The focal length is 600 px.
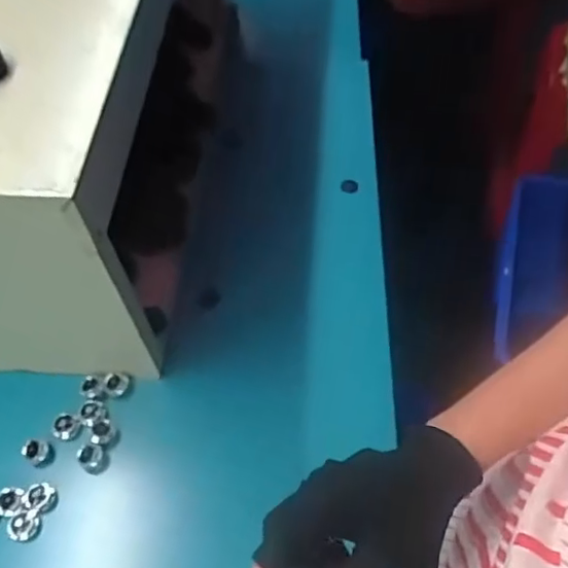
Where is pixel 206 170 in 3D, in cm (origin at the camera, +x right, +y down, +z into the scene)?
(-9.9, -14.4, 77.0)

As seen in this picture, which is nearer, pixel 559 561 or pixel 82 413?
pixel 559 561

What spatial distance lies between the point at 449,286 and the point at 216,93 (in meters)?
1.732

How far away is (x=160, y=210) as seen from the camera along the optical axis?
27.71 inches

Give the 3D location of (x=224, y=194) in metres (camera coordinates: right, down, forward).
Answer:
(-0.074, -0.111, 0.758)

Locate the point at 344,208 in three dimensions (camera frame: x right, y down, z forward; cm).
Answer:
(7.5, -9.3, 75.4)

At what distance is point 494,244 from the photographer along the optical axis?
2.311 meters

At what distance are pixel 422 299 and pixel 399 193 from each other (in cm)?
47.2

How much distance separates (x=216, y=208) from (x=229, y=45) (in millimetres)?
353

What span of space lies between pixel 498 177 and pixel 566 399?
186.2cm

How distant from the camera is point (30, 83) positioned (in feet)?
1.556

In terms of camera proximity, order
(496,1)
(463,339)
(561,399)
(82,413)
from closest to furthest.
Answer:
(561,399) < (82,413) < (496,1) < (463,339)

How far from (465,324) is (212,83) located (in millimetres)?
1887

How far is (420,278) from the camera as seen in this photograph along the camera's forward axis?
236.5 cm

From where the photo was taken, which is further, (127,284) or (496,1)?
(496,1)

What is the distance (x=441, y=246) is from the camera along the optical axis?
7.513 ft

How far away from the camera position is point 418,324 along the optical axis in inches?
95.69

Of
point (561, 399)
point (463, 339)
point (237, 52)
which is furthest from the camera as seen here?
point (463, 339)

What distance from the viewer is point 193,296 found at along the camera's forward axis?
0.676 meters

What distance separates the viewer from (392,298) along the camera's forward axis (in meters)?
2.431

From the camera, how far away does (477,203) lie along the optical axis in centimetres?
217.4

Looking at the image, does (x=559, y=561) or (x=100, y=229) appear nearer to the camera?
(x=559, y=561)

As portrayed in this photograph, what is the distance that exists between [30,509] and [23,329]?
174 mm
